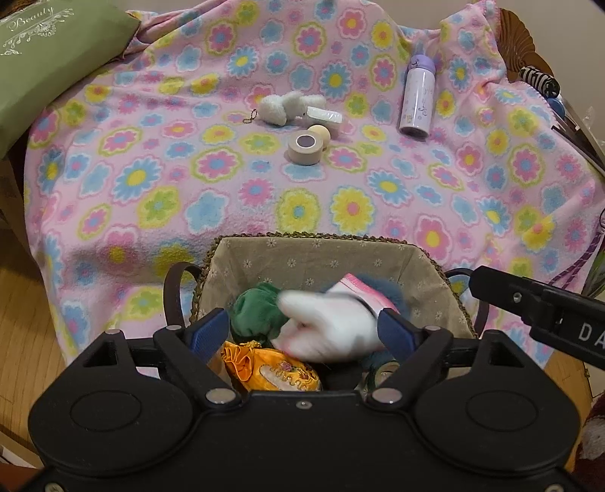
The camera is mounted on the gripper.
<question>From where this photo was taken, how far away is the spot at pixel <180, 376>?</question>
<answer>2.6 in</answer>
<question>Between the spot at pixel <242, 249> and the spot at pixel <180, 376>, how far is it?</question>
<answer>8.6 in</answer>
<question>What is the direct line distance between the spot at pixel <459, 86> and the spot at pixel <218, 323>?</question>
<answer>24.8 in</answer>
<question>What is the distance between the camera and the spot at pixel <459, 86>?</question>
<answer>18.3 in</answer>
